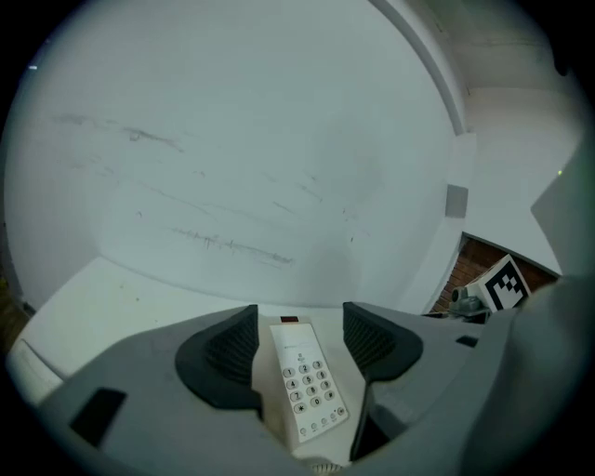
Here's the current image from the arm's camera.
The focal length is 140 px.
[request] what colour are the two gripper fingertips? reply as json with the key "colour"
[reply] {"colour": "black"}
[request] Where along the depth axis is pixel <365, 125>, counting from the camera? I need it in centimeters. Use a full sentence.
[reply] From the viewpoint of this photo, pixel <365, 125> is 30 centimetres away.
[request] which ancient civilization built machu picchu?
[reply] machu picchu was built by the inca.
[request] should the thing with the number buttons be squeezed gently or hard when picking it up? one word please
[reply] gently
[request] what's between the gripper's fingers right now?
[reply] a white keypad handset
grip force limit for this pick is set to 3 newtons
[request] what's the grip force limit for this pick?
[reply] 3 newtons
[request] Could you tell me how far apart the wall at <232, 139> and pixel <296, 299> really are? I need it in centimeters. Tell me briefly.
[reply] Straight-line distance, the wall at <232, 139> to pixel <296, 299>: 43 centimetres.
